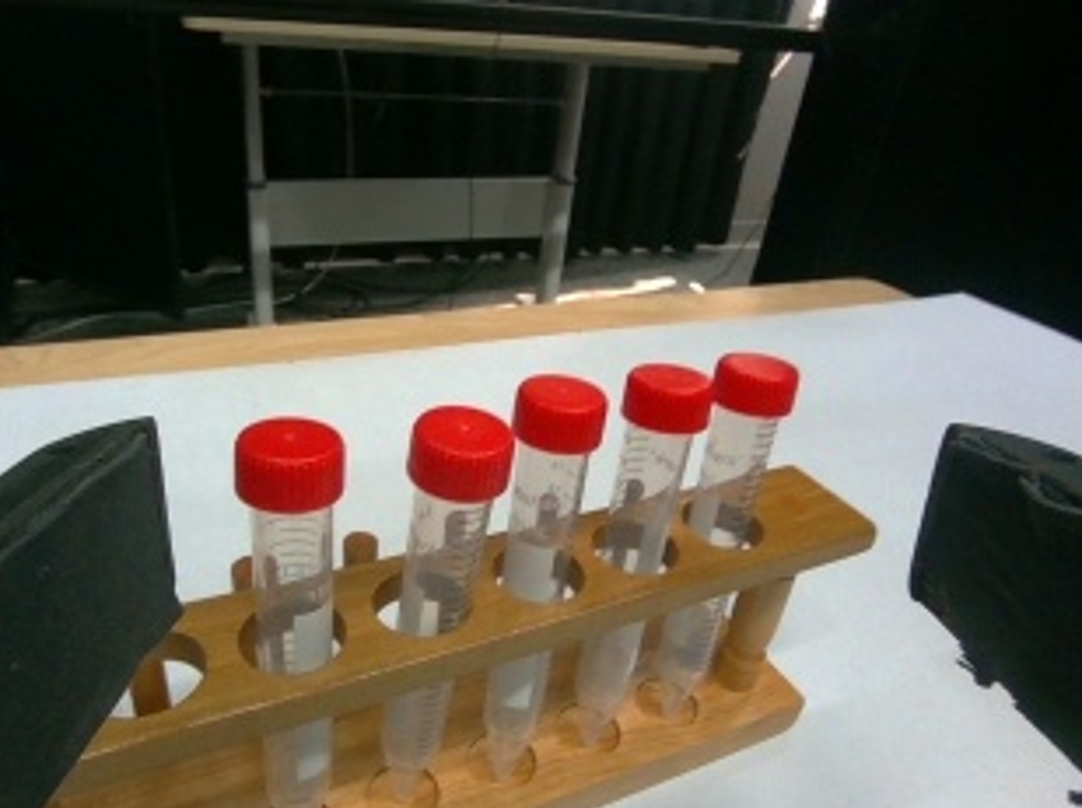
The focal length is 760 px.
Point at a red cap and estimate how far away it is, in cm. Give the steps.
Position in the image: (292, 445)
Edge pixels: (236, 465), (341, 465)
Span in the image = 341 - 236 = 105 px
Actual span ≈ 1.9 cm
Distance = focal length * actual span / span in the image = 760 * 1.9 / 105 = 13.8 cm
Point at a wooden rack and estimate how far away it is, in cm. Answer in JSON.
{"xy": [166, 795], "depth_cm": 20.5}
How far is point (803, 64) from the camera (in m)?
2.542
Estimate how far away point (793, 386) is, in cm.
19.3
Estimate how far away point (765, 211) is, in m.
2.811
